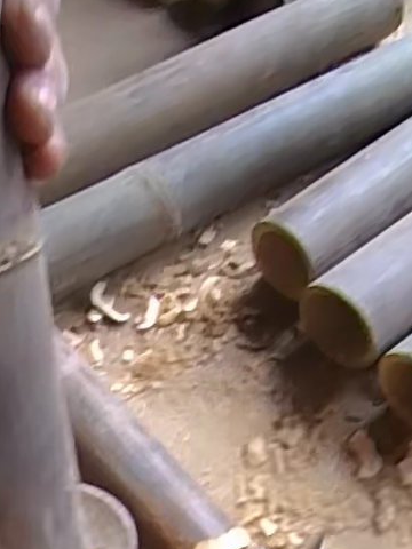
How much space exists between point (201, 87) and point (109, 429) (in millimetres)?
327

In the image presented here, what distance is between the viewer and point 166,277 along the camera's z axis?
0.621 m

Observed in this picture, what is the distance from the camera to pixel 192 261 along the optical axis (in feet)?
2.075

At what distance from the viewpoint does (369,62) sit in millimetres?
676

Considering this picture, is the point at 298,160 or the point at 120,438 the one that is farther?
the point at 298,160

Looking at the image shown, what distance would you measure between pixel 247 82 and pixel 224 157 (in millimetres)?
89

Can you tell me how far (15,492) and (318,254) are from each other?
374 millimetres

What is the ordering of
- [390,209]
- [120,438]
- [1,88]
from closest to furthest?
[1,88]
[120,438]
[390,209]

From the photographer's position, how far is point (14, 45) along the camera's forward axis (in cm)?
18.7

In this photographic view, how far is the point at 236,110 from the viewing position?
0.651 m

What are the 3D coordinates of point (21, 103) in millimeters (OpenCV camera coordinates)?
(-45, -41, 185)

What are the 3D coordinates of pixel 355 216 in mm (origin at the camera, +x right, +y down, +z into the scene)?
(110, -42, 574)

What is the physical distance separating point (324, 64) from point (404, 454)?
358mm

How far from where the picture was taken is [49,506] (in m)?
0.226

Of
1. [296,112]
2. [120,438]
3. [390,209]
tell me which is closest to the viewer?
[120,438]

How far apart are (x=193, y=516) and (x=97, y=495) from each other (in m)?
0.064

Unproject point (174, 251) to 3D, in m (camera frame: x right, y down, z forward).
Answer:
(-0.027, -0.019, 0.636)

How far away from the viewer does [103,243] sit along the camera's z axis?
581 millimetres

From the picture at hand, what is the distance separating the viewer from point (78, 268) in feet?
1.896

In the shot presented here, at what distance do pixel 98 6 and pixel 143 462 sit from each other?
1.927ft

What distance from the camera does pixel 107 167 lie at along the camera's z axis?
24.70 inches

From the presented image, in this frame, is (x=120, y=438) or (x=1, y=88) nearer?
(x=1, y=88)
